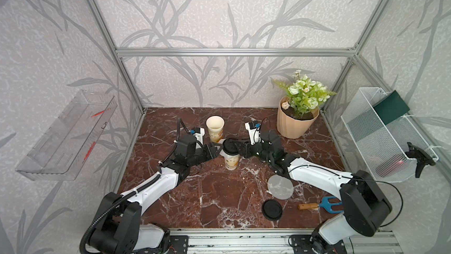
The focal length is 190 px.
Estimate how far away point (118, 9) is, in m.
0.82
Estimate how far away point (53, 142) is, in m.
0.64
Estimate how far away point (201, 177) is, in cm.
93.8
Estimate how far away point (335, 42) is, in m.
0.95
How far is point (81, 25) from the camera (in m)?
0.76
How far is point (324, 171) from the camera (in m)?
0.54
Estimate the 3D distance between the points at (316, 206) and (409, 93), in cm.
56.2
